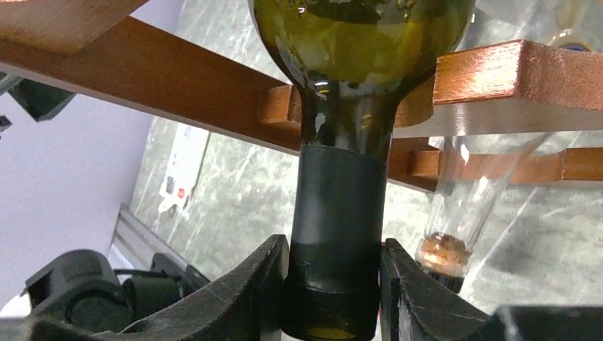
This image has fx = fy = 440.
<question>whether the cork @ (x=445, y=253) is farther from the viewer than the point at (x=267, y=290)</question>
<answer>Yep</answer>
<question>Tell me the distance from the camera to the point at (x=90, y=278). Answer in cm. Leave out the unit.</question>
<answer>43.4</answer>
<question>In this picture, how far from the camera is the point at (x=190, y=159)? Answer in cm. Leave out the unit.</question>
<answer>59.1</answer>
<question>how far away is the point at (x=559, y=79) from the camera in this shot
Answer in cm. Leave out the unit.</question>
<answer>10.4</answer>
<question>Which is at less depth: the point at (x=103, y=54) or the point at (x=237, y=144)?</question>
<answer>point at (x=103, y=54)</answer>
<question>At what distance from the camera does the point at (x=261, y=190) appear? Answer in cm. Leave out the unit.</question>
<answer>45.8</answer>
